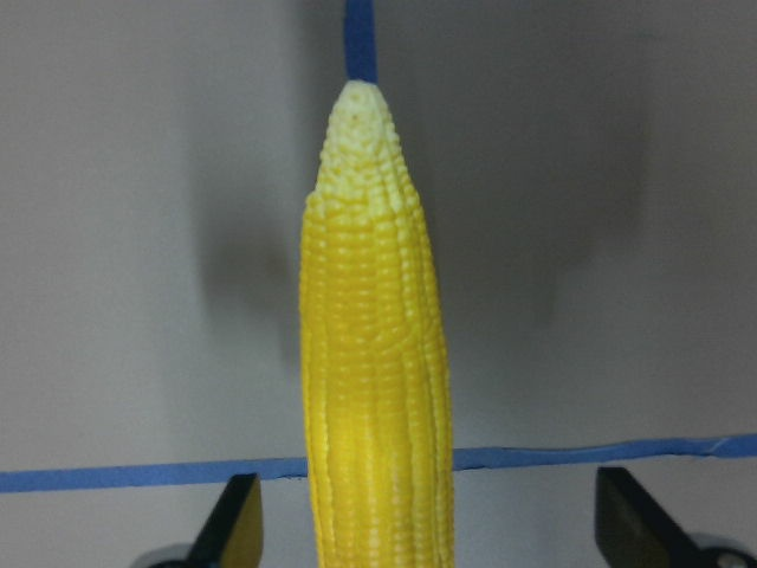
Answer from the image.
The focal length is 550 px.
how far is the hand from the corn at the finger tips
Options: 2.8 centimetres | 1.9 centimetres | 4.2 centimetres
4.2 centimetres
